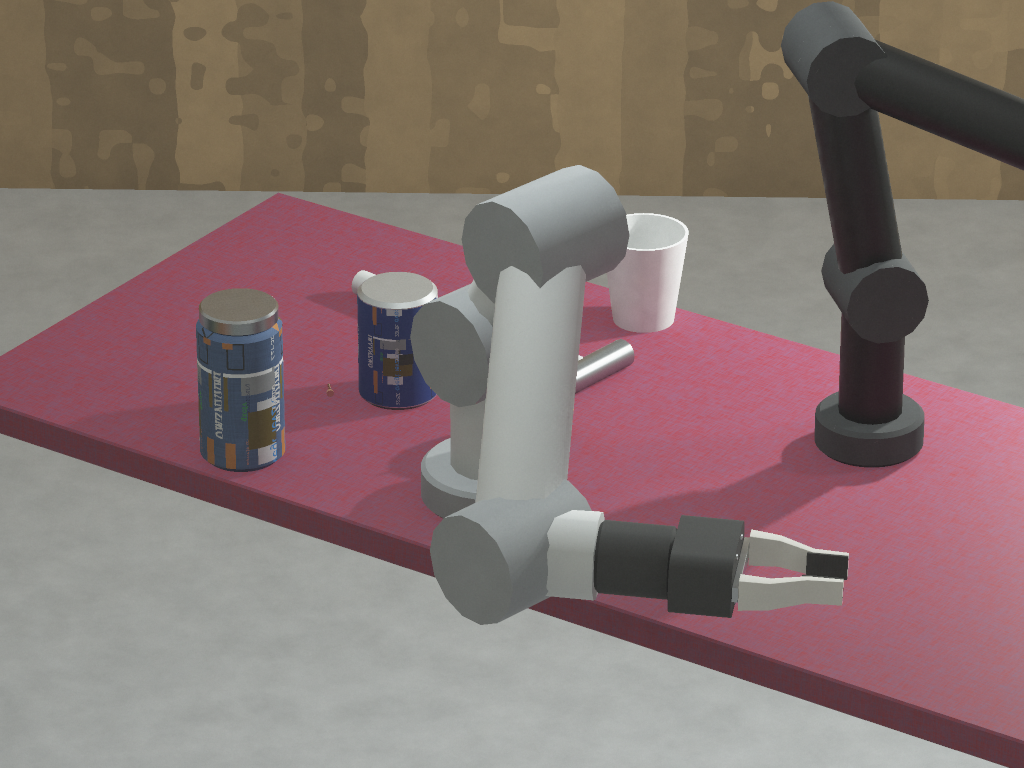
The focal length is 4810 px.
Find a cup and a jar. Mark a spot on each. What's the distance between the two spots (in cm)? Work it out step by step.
Cup: at (648, 273), depth ≈ 454.8 cm
Jar: at (240, 380), depth ≈ 428.7 cm
Difference in the image plane ≈ 38.4 cm
Depth difference = 454.8 - 428.7 = 26.1 cm
Distance = √(difference in the image plane² + depth difference²) = √(38.4² + 26.1²) = 46.4 cm
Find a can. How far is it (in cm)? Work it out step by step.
Position in the image: (391, 340)
Opposite edges: (397, 272), (397, 409)
Size in the image = 409 - 272 = 137 px
Real size ≈ 12.6 cm
Depth = focal length × real size / size in the image = 4810 × 12.6 / 137 = 442.4 cm
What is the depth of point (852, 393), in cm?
433.5
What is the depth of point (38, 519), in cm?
603.8
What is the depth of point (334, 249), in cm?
475.1
